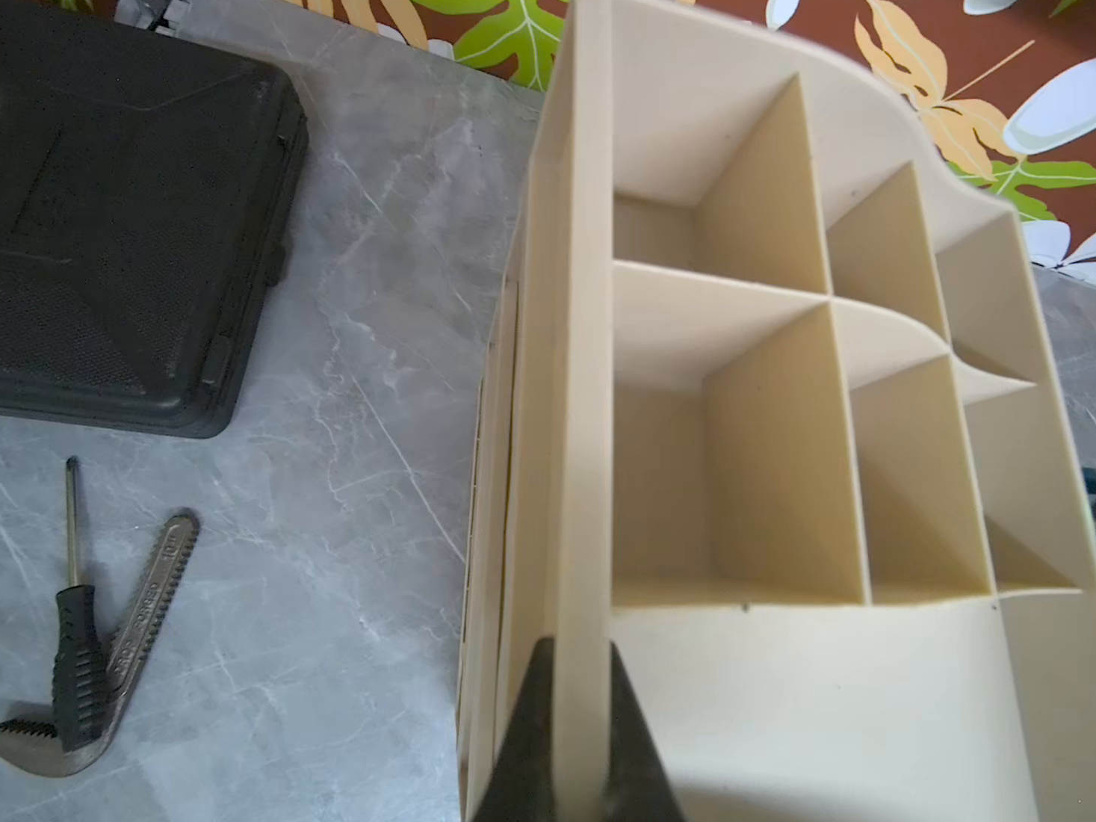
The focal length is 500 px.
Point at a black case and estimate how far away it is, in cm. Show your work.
Pixel: (75, 255)
Edges: (26, 415), (128, 27)
Apparent span = sqrt((128 - 26)**2 + (415 - 27)**2) = 401 px
Physical span ~ 23.0 cm
Distance = focal length * physical span / apparent span = 500 * 23.0 / 401 = 28.7 cm
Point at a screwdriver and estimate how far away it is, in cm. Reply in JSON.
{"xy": [79, 666], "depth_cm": 25.6}
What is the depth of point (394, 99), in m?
0.424
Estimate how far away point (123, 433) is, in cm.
30.8
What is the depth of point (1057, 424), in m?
0.158
